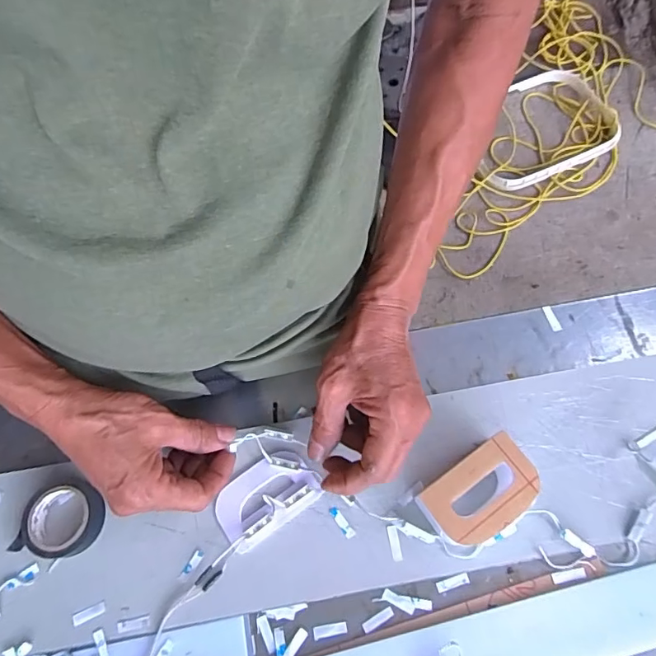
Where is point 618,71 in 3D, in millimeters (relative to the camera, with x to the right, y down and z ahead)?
(897, -793, 1511)

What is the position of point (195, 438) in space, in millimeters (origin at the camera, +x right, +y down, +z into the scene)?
(-98, 82, 363)

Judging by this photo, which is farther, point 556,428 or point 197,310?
point 556,428

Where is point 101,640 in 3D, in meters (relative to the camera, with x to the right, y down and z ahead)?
(-0.169, 0.234, 0.367)

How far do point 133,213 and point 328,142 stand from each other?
0.104 m

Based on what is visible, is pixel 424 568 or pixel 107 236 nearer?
pixel 107 236

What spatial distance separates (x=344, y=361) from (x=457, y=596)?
0.199 meters

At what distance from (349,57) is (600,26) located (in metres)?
1.729

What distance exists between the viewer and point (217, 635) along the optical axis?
0.366 meters

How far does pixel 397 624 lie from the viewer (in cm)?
36.5

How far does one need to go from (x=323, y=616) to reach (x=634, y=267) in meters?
1.288

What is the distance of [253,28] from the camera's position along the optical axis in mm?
185

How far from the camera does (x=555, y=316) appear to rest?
1.472 feet

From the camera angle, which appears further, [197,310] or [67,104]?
[197,310]

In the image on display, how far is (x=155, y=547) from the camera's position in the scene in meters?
0.391

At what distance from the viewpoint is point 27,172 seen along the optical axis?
22.3 centimetres

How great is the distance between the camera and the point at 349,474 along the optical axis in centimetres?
34.6

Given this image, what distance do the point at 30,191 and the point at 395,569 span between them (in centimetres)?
34.7

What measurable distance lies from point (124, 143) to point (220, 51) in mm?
67

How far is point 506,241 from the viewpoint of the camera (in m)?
1.350

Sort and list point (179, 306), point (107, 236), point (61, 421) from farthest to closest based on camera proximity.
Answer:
point (61, 421) → point (179, 306) → point (107, 236)

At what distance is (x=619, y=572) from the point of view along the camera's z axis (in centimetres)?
36.9

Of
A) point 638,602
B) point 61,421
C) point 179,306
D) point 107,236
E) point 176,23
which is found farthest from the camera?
point 638,602
